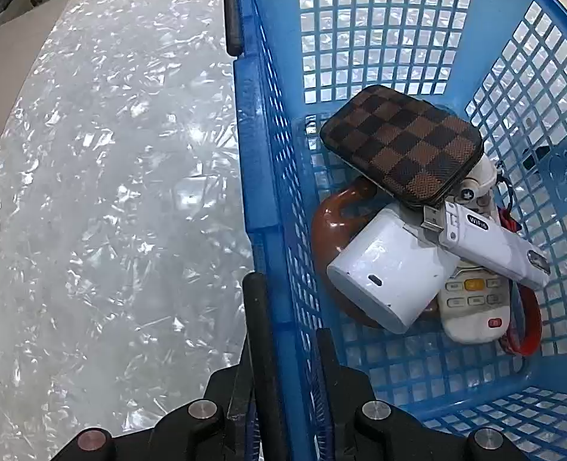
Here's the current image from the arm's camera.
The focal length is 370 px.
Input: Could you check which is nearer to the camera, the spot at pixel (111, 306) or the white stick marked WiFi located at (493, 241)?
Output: The white stick marked WiFi located at (493, 241)
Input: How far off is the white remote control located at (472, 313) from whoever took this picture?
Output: 19.2 centimeters
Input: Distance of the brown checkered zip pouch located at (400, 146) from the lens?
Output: 20.6 centimeters
